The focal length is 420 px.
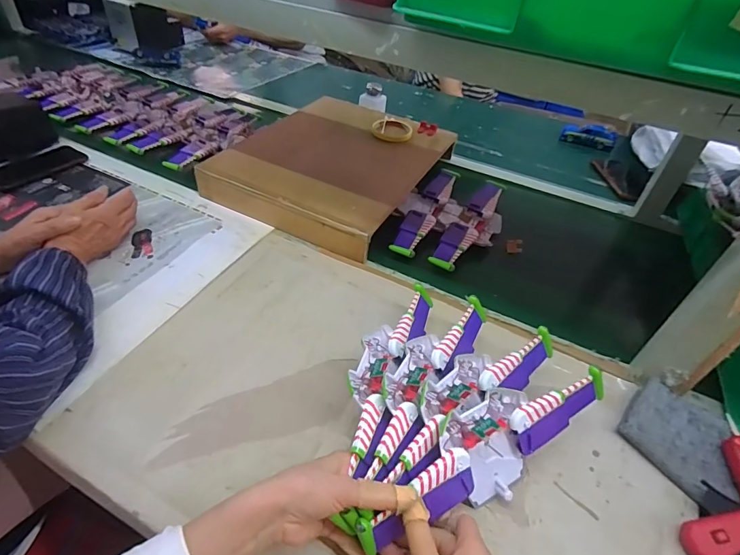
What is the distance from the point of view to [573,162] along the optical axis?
1008mm

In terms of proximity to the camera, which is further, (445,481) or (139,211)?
(139,211)

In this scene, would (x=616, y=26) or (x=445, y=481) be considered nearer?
(x=616, y=26)

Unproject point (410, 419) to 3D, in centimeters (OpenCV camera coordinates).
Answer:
(4.0, 14.2, 42.4)

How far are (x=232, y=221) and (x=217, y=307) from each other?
19.8cm

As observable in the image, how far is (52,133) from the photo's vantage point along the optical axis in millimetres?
863

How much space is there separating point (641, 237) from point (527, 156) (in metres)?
0.313

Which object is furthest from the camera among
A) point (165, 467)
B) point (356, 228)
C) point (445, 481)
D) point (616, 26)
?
point (356, 228)

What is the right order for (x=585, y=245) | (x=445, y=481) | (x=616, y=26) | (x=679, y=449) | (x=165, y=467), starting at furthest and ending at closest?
1. (x=585, y=245)
2. (x=679, y=449)
3. (x=165, y=467)
4. (x=445, y=481)
5. (x=616, y=26)

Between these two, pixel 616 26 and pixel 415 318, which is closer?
pixel 616 26

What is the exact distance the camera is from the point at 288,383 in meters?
0.513

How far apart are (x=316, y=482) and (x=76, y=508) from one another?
1.608 feet

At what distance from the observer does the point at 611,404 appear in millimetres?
533

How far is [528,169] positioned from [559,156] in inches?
4.47

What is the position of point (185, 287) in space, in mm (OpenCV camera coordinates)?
(-273, 14, 610)

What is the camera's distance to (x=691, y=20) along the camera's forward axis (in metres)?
0.307

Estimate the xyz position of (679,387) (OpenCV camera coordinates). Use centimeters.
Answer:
(37.9, 13.4, 52.3)

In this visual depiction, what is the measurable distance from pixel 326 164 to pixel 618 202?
2.054 feet

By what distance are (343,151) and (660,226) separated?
2.139 feet

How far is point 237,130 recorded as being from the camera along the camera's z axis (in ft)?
3.060

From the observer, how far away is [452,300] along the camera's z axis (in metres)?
0.637

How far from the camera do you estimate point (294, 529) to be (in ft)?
1.135

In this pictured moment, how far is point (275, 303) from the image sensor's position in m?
0.608
